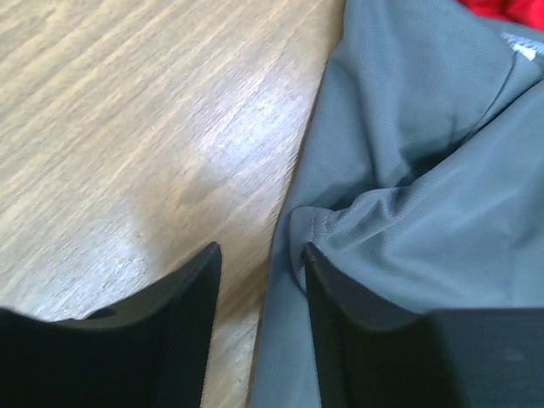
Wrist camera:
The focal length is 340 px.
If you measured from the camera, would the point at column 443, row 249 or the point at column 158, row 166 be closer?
the point at column 158, row 166
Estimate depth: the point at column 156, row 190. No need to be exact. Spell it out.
fifteen centimetres
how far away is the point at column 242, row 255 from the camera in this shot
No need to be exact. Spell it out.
sixteen centimetres
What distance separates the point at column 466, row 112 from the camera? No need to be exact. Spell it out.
sixteen centimetres
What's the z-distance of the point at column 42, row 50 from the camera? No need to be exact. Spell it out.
fourteen centimetres
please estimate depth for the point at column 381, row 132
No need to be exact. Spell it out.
sixteen centimetres
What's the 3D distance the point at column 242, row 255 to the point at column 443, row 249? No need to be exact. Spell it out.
eleven centimetres
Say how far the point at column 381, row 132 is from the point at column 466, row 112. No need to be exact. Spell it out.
four centimetres
